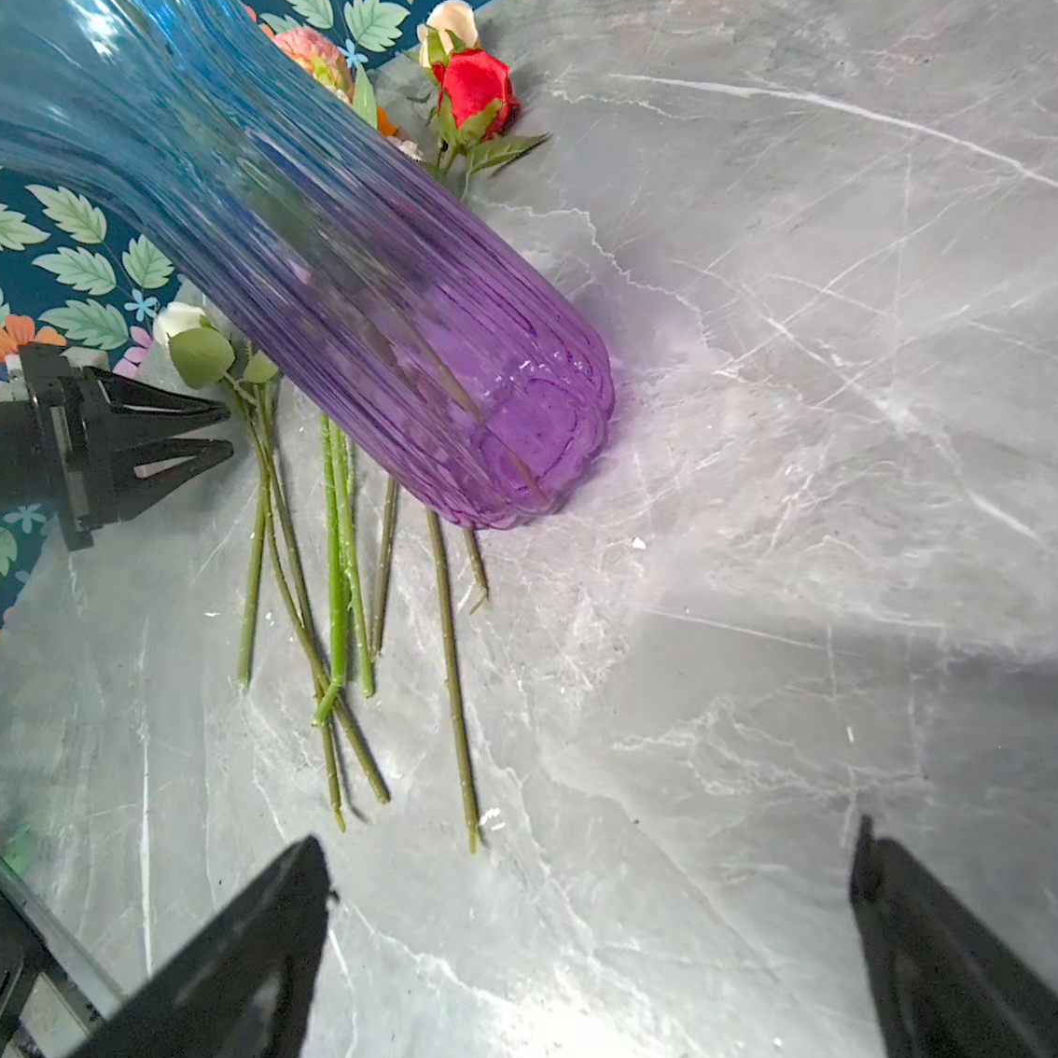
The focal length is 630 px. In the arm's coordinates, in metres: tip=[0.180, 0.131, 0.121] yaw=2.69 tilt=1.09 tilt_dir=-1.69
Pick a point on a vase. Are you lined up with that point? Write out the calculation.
Vase: pixel (113, 83)
Where the gripper would land if it went straight down: (795, 887)
Offset right in the picture ≈ -0.081 m
Offset up in the picture ≈ 0.155 m
Picture right, in the arm's axes = (cos(yaw), sin(yaw)) = (cos(2.69), sin(2.69)) = (-0.900, 0.436)
Picture up, in the arm's axes = (-sin(yaw), cos(yaw)) = (-0.436, -0.900)
Move = offset right · picture right + offset up · picture up = -0.081 · (-0.900, 0.436) + 0.155 · (-0.436, -0.900) = (0.005, -0.175) m
Target = tip + move = (0.180, 0.131) + (0.005, -0.175) = (0.185, -0.044) m
Distance to move = √(0.005² + (-0.175)²) = 0.175 m
Lined up (within 0.02 m)? 0.175 ≥ 0.02, so no
